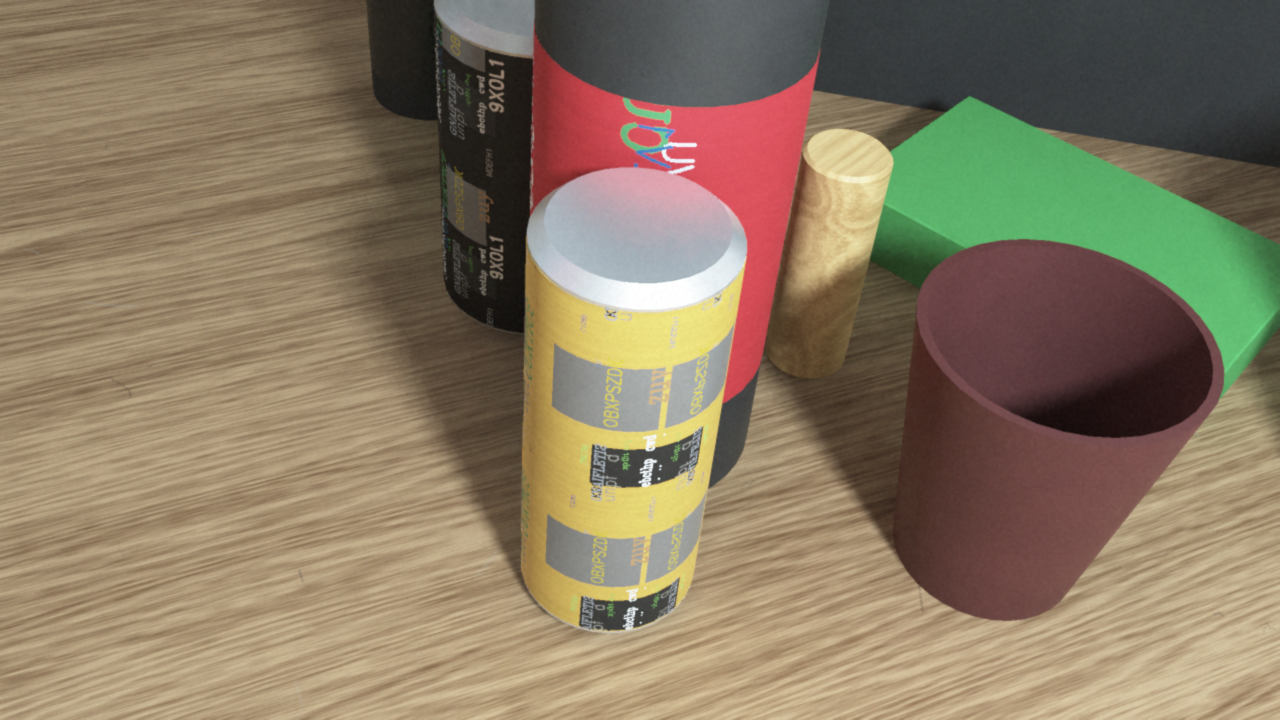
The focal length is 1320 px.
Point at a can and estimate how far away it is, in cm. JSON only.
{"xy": [623, 390], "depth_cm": 31.6}
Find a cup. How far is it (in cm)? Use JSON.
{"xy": [1055, 365], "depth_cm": 41.0}
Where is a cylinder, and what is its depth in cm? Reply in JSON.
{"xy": [827, 251], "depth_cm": 43.3}
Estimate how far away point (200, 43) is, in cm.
60.6
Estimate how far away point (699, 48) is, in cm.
31.2
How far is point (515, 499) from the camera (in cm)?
42.4
